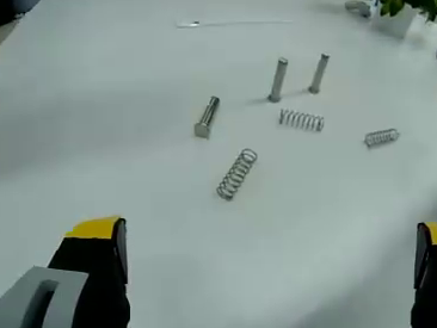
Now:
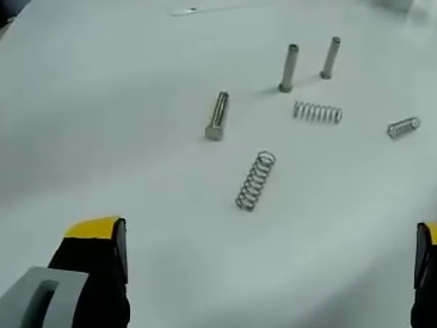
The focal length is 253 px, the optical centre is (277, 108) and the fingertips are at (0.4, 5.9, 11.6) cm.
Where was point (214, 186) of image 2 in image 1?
[197, 177]
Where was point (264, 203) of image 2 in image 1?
[243, 195]
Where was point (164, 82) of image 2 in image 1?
[160, 85]
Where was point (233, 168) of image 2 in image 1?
[217, 163]
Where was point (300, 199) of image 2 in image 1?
[278, 196]
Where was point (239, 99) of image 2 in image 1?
[228, 106]
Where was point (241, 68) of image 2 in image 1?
[234, 79]
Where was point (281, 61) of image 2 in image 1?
[271, 74]
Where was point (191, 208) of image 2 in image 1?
[174, 195]
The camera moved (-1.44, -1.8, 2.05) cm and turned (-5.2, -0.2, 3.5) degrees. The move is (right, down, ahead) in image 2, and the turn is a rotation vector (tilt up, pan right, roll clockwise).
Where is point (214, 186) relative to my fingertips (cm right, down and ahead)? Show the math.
Same point in image 1: (197, 177)
Lens distortion: small
Without the rotation = (197, 177) rotated by (5.2, 0.2, -3.5) degrees = (203, 157)
Disparity in y = 157 - 186 = -29 px
Pixels from centre = 157 - 108 = 49 px
Depth = (focal length · move down - pixels from centre · move ahead) / disparity = (253 · (-1.8) - 49 · 2.05) / (-29) = (-455.4 - 100.45) / (-29) = -555.85 / (-29) = 19.2 cm
Right of the camera ≈ -5.0 cm
Down from the camera ≈ 6.2 cm
Offset = (right, down, depth) - fingertips = (-5.0, 6.2, 19.2) - (0.4, 5.9, 11.6) = (-5.4, 0.3, 7.6) cm
Between the fingers? no
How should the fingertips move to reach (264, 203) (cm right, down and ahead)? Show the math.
Same point in image 1: (243, 195)
Lens distortion: small
Without the rotation = (243, 195) rotated by (5.2, 0.2, -3.5) degrees = (249, 172)
Disparity in y = 172 - 203 = -31 px
Pixels from centre = 172 - 108 = 64 px
Depth = (focal length · move down - pixels from centre · move ahead) / disparity = (253 · (-1.8) - 64 · 2.05) / (-31) = (-455.4 - 131.2) / (-31) = -586.6 / (-31) = 18.9 cm
Right of the camera ≈ -1.0 cm
Down from the camera ≈ 7.5 cm
Offset = (right, down, depth) - fingertips = (-1.0, 7.5, 18.9) - (0.4, 5.9, 11.6) = (-1.4, 1.6, 7.3) cm
Between the fingers? no
